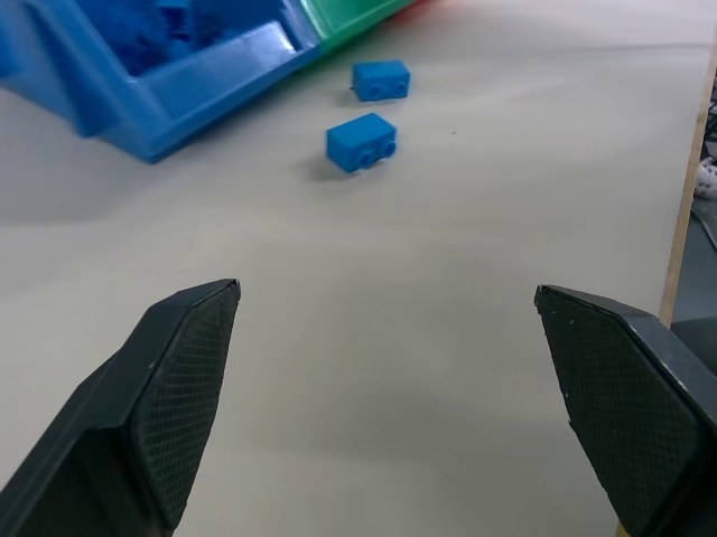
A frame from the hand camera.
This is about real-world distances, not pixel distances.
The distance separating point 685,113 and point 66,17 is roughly 33.7 centimetres.
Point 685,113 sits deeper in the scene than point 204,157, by 4.3 centimetres.
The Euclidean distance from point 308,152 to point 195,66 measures 6.7 centimetres.
